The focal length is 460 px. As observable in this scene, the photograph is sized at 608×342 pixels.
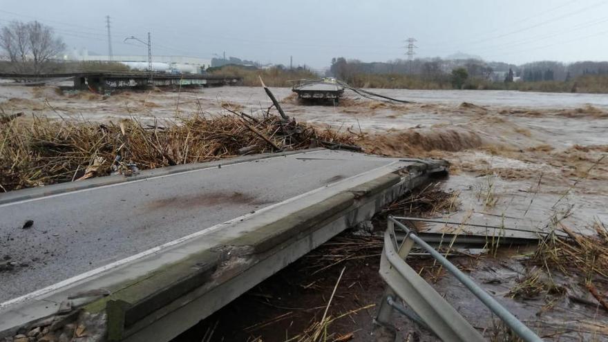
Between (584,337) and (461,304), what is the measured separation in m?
0.88

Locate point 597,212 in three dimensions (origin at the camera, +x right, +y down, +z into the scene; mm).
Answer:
(4431, 625, 6992)

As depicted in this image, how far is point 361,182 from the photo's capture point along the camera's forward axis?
16.8 ft

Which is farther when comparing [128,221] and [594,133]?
[594,133]

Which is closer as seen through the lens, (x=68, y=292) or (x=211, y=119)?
(x=68, y=292)

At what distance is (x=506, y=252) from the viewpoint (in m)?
5.02

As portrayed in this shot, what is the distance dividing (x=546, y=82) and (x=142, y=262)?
64.6 metres

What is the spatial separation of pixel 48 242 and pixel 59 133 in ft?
13.5

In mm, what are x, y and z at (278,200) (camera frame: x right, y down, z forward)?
(-249, 279, 4465)

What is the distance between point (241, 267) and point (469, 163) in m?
9.34

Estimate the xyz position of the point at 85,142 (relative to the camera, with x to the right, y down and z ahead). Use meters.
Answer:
(-3.05, -0.40, 6.48)

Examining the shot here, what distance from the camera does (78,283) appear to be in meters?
2.44

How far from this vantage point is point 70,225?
3.55 m

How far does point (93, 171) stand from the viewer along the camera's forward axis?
5676mm

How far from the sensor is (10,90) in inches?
1053

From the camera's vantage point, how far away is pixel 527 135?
53.8ft

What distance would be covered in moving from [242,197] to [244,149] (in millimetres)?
3145

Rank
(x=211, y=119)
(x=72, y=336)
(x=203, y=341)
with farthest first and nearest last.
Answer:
1. (x=211, y=119)
2. (x=203, y=341)
3. (x=72, y=336)

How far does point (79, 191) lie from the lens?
4.74m

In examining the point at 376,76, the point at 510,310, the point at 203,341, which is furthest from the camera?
the point at 376,76

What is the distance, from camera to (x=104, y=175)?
571cm

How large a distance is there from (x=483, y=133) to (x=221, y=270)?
14.2 meters

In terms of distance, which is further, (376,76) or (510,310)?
(376,76)
